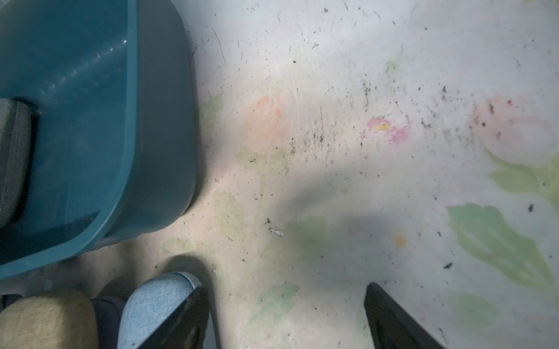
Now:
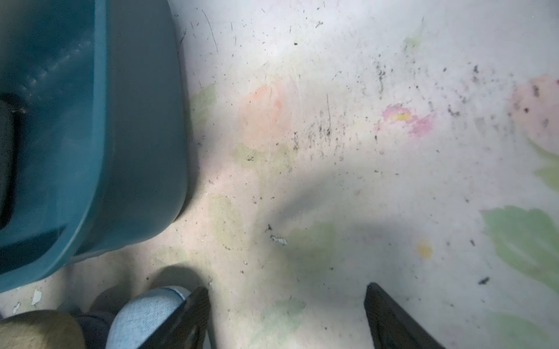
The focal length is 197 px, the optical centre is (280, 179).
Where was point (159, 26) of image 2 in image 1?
[176, 43]
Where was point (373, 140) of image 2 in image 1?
[359, 146]
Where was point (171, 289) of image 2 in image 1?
[179, 274]
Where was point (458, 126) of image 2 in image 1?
[429, 136]
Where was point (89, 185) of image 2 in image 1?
[122, 176]
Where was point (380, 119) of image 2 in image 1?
[366, 128]
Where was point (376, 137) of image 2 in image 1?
[361, 144]
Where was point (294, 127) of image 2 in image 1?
[292, 134]
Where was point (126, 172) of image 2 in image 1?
[149, 168]
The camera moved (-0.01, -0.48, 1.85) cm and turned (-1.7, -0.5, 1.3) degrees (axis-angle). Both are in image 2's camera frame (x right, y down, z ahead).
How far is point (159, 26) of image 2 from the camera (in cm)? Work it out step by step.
Match in image 1: (176, 43)
Lens distortion: small, but non-square pixels can throw off triangulation
Depth ≈ 14.5 cm
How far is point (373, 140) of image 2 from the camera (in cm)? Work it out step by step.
Match in image 1: (359, 146)
Lens distortion: small
Without the rotation = (359, 146) rotated by (1.7, 0.5, -1.3) degrees = (361, 138)
Parallax in x = 361 - 373 = -12 px
Pixels from centre = 361 - 280 = 81 px
Depth = (focal length × move right - pixels from centre × move ahead) / parallax = (197 × (-0.01) - 81 × 1.85) / (-12) = (-1.97 - 149.85) / (-12) = -151.82 / (-12) = 12.7 cm
